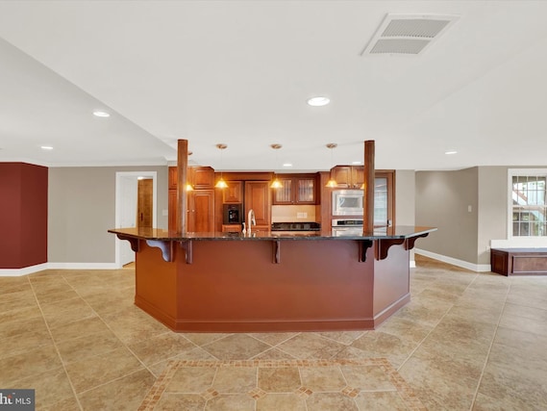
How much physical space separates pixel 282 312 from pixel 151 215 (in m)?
5.84

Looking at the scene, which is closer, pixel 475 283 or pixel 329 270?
pixel 329 270

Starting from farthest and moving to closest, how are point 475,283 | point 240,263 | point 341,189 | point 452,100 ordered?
point 341,189 > point 475,283 > point 240,263 > point 452,100

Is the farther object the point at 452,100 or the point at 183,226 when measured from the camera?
the point at 183,226

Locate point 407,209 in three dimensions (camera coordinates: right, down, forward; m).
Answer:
(2.98, 0.09, 6.08)

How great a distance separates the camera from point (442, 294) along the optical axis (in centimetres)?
428

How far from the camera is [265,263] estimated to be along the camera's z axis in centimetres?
301

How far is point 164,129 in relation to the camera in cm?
302

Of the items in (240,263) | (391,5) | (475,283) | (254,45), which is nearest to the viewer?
(391,5)

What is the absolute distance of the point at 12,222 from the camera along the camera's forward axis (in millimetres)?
5368

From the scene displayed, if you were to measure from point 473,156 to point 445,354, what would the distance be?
382 centimetres

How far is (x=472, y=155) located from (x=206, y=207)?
5055mm

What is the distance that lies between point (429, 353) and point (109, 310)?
149 inches

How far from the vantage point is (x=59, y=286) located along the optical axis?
15.5 feet

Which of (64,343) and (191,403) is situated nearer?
(191,403)

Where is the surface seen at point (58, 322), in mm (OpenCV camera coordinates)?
(-2526, 1376, 3240)

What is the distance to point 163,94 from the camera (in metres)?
2.11

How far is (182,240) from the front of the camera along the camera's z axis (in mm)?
2761

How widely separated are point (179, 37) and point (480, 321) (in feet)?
13.6

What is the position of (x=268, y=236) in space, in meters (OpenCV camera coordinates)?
(-0.05, 0.32, 2.87)

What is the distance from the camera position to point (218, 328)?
9.80 ft

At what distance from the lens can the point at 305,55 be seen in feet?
5.10

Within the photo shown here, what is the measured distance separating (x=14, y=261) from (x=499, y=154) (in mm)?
9216
